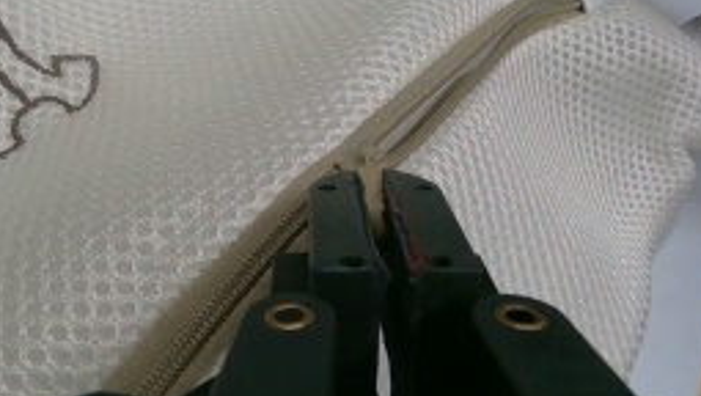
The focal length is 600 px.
[INFO] greater camera distance (point (672,303), point (520,105)): point (672,303)
[INFO] point (523,312) observed depth: 7 cm
[INFO] point (369,39) z distance from camera: 17 cm
[INFO] foreground pick, point (37,345) vs point (578,166): point (37,345)
[INFO] point (34,103) depth estimate: 16 cm
[INFO] point (369,39) to point (520,105) dist: 6 cm
[INFO] dist point (578,166) to point (672,303): 8 cm
